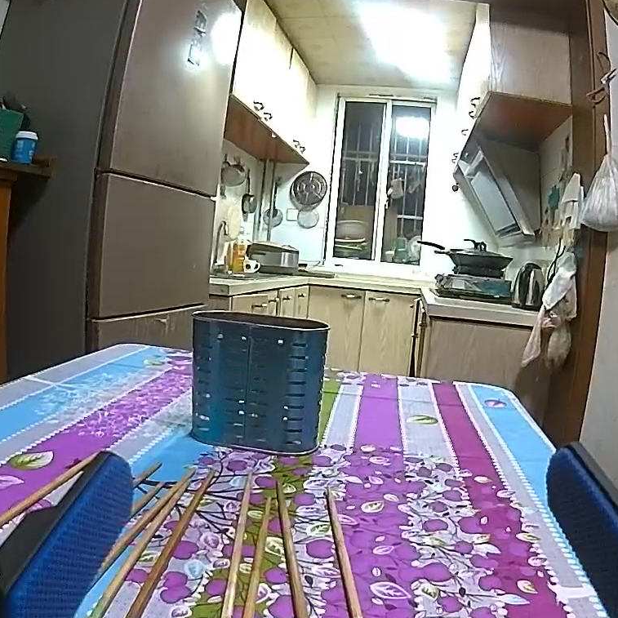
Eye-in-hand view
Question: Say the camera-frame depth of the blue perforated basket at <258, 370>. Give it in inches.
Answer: Maybe 20.4 inches.

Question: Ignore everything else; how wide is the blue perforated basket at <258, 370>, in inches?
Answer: roughly 5.5 inches

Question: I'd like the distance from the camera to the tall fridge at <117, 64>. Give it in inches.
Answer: Estimated at 40.6 inches.

